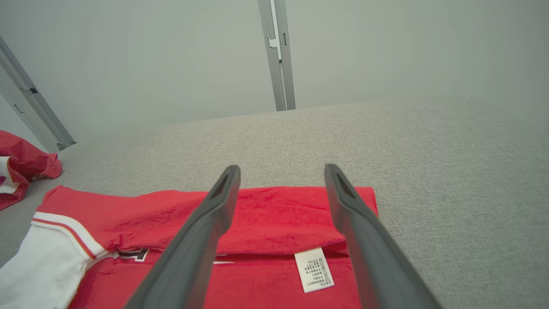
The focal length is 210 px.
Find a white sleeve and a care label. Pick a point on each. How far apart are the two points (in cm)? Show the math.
White sleeve: at (43, 273), depth ≈ 20.6 cm
Care label: at (315, 274), depth ≈ 17.8 cm
Offset across the image ≈ 27.8 cm
Depth offset = 20.6 - 17.8 = 2.8 cm
Distance = √(offset across the image² + depth offset²) = √(27.8² + 2.8²) = 27.9 cm
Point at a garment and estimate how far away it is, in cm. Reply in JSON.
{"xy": [117, 230], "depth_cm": 22.5}
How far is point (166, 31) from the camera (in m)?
0.686
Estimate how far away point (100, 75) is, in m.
0.778
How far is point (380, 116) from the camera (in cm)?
39.7
